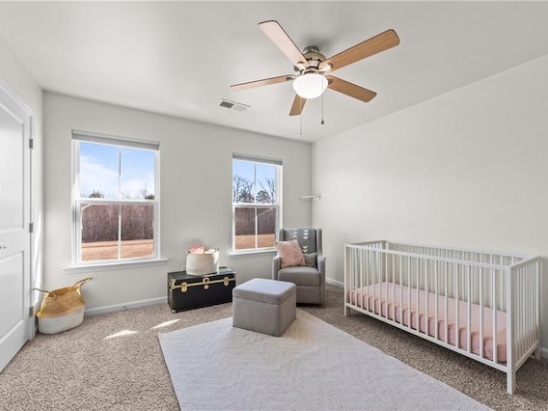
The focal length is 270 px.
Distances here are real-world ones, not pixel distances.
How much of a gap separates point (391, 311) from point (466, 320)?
587 mm

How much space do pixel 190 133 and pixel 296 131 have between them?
1512mm

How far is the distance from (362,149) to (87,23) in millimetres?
3156

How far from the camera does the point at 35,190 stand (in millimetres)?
2443

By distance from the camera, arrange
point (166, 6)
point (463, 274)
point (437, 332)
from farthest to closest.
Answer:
point (463, 274) → point (437, 332) → point (166, 6)

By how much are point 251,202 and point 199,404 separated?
9.27 ft

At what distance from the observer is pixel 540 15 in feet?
5.51

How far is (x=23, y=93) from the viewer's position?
2215mm

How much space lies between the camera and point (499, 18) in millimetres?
1697

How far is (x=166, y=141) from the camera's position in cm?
335

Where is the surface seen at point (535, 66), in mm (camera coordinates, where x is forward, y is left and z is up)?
(2144, -2077, 1106)

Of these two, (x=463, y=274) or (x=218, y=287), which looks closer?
(x=463, y=274)

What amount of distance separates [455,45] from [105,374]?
134 inches

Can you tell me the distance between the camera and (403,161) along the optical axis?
318 cm

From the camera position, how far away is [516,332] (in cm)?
178

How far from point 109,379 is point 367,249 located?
2380 millimetres

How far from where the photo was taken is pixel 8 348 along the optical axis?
1.95m

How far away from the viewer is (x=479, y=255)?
2.48 m

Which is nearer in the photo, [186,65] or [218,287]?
[186,65]

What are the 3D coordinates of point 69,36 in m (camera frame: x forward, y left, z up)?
(1.86, 1.42, 1.17)

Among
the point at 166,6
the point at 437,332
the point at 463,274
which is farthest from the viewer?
the point at 463,274

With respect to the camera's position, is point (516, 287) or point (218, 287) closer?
point (516, 287)

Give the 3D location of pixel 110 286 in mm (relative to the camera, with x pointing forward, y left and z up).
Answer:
(3003, 1827, -900)
